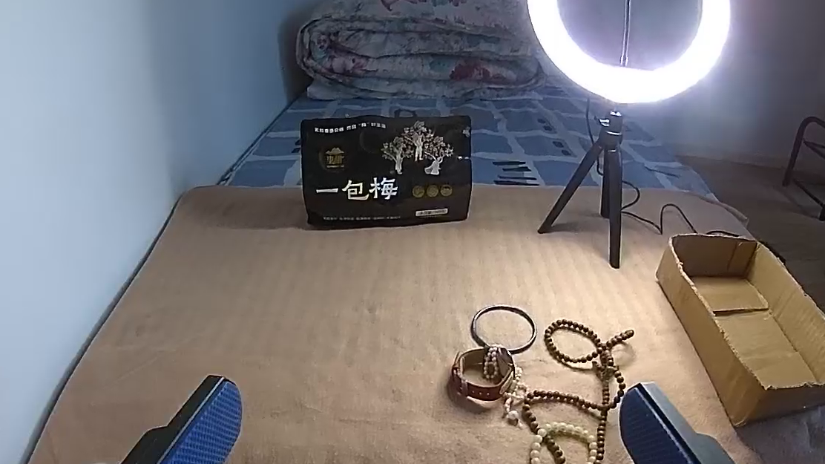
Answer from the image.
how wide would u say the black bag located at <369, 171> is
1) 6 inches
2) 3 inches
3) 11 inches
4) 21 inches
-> 1)
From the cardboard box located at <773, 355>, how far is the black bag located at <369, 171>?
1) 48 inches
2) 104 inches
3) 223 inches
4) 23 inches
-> 4)
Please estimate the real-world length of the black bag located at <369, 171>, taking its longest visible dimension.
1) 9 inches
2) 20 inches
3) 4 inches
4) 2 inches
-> 1)
